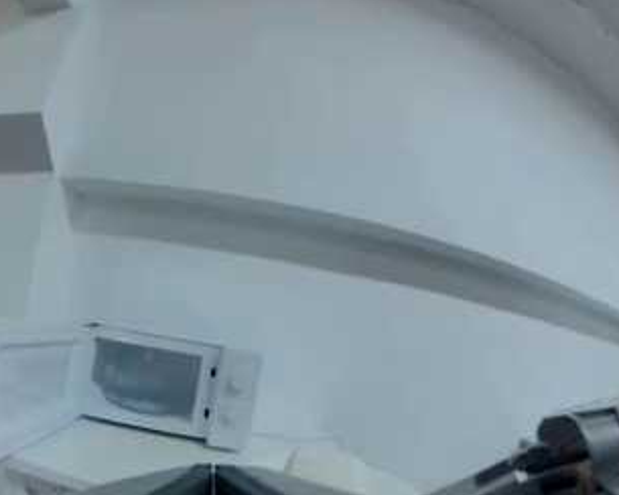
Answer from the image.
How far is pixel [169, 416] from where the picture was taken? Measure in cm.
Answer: ~60.5 cm
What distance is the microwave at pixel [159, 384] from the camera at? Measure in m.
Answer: ~0.630 m
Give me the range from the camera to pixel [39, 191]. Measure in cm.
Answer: ~73.9 cm
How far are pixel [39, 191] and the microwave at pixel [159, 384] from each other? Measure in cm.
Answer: ~73.3 cm
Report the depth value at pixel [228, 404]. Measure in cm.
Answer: ~60.9 cm
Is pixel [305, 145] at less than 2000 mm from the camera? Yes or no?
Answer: Yes
